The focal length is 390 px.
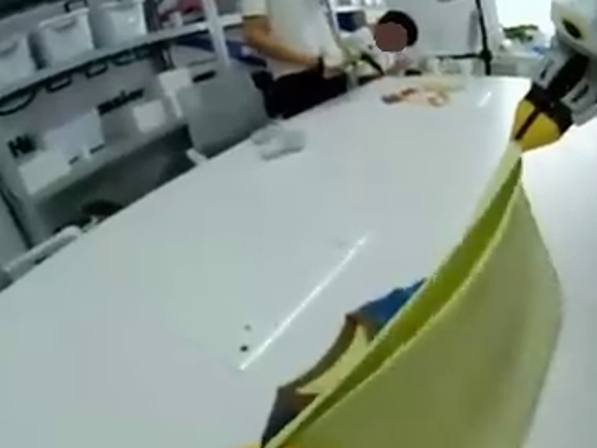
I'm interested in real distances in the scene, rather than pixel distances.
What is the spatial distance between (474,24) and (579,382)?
2241 mm

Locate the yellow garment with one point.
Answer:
(459,365)

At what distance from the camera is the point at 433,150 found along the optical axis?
86.2 centimetres

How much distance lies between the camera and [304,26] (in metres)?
1.43

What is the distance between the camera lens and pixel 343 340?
0.40 meters

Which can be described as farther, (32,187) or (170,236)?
(32,187)

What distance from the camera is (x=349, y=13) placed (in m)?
3.85

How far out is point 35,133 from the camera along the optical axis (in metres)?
1.90

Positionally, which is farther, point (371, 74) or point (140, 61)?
point (140, 61)

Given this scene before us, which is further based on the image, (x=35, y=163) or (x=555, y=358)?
(x=35, y=163)

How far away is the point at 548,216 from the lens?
0.54 m

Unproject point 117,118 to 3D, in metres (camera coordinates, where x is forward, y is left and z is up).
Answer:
(2.141, 1.081, 0.668)

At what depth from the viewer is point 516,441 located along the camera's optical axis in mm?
241

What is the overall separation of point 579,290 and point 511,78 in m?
1.64

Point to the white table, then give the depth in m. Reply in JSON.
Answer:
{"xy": [129, 330], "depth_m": 0.471}

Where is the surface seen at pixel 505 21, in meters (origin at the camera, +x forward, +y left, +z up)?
(4.305, -2.872, 2.852)

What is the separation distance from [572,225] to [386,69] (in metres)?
1.69

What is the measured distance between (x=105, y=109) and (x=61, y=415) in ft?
8.22

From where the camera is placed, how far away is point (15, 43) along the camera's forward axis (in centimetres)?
137.7
